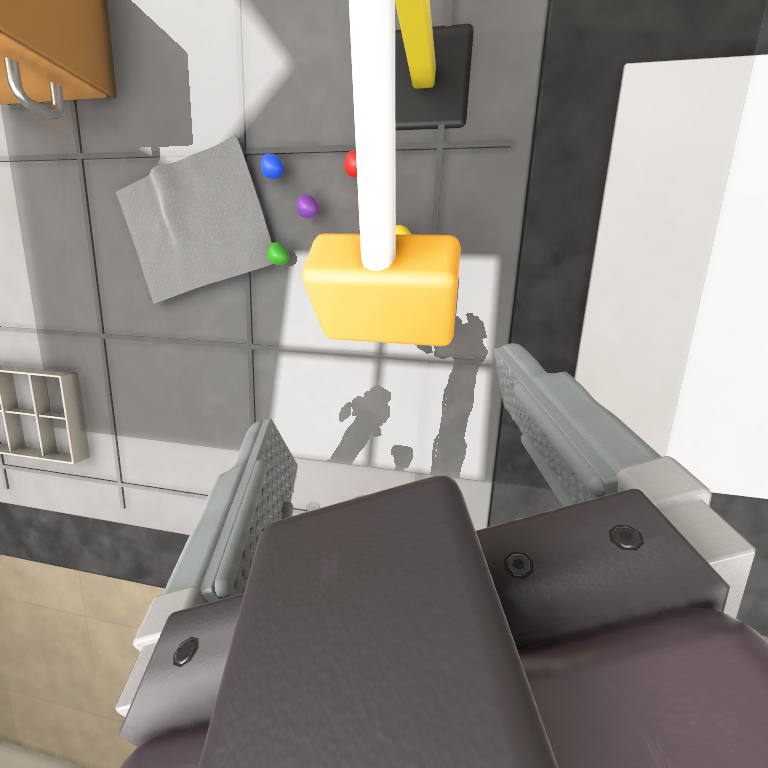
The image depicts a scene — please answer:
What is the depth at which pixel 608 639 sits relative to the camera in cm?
5.0

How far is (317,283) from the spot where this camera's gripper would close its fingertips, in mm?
117

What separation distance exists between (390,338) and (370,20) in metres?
0.168

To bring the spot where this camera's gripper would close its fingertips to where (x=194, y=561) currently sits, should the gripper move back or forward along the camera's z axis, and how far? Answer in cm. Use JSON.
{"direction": "back", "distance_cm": 6.0}

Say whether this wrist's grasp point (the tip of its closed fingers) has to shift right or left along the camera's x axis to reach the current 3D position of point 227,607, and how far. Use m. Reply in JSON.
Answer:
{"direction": "left", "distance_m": 0.033}

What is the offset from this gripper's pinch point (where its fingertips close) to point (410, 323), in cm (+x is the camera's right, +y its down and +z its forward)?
(1.6, -5.3, 9.6)

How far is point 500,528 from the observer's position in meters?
0.069

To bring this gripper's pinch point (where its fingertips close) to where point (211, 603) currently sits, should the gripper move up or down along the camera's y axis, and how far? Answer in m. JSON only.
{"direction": "down", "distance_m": 0.032}

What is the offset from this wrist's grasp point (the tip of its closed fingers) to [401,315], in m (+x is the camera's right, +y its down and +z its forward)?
(0.009, -0.057, 0.091)

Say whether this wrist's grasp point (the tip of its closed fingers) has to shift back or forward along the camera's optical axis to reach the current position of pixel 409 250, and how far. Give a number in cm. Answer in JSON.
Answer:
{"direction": "forward", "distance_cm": 7.4}

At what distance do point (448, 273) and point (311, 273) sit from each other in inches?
3.35

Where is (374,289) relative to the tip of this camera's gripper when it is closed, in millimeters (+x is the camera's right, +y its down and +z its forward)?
(-8, -70, 74)

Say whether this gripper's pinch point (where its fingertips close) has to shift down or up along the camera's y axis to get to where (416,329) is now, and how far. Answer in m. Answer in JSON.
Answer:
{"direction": "up", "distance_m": 0.049}

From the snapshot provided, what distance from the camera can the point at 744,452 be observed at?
0.379 meters

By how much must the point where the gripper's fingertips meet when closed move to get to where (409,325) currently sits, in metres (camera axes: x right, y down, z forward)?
(0.015, -0.052, 0.099)

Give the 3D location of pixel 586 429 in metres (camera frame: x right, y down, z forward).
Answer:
(0.052, 0.012, 0.095)

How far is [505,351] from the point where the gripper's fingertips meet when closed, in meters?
0.053

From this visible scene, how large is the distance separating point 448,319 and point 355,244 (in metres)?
0.078

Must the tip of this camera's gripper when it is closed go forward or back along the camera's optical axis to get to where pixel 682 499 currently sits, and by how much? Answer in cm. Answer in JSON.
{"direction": "back", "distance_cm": 8.6}

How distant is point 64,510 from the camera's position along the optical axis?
0.589 metres
